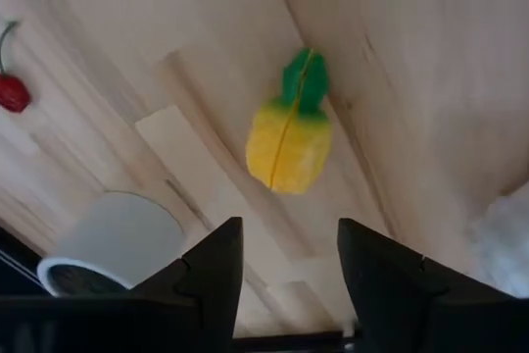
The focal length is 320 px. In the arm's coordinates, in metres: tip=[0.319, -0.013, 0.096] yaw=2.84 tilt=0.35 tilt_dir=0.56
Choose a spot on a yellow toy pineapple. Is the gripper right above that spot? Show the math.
Yellow toy pineapple: pixel (287, 147)
Where the gripper would land: (315, 135)
Gap right in the image ≈ -0.014 m
Gap up in the image ≈ -0.005 m
Image right, in the arm's axes = (cos(yaw), sin(yaw)) = (cos(2.84), sin(2.84)) = (-0.955, 0.297)
Image up, in the arm's axes = (-sin(yaw), cos(yaw)) = (-0.297, -0.955)
Move = gap right × image right + gap up × image up = -0.014 × (-0.955, 0.297) + (-0.005) × (-0.297, -0.955) = (0.015, 0.001) m
Target = tip + move = (0.319, -0.013) + (0.015, 0.001) = (0.334, -0.012) m
Distance to move = √(0.015² + 0.001²) = 0.015 m
Lined up (within 0.02 m)? 0.015 < 0.02, so yes
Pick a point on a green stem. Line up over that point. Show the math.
Green stem: pixel (13, 24)
Where the gripper would land: (315, 135)
Gap right in the image ≈ -0.196 m
Gap up in the image ≈ 0.046 m
Image right, in the arm's axes = (cos(yaw), sin(yaw)) = (cos(2.84), sin(2.84)) = (-0.955, 0.297)
Image up, in the arm's axes = (-sin(yaw), cos(yaw)) = (-0.297, -0.955)
Move = gap right × image right + gap up × image up = -0.196 × (-0.955, 0.297) + 0.046 × (-0.297, -0.955) = (0.174, -0.102) m
Target = tip + move = (0.319, -0.013) + (0.174, -0.102) = (0.493, -0.115) m
Distance to move = √(0.174² + (-0.102)²) = 0.202 m
Lined up already (within 0.02 m)? 0.202 ≥ 0.02, so no
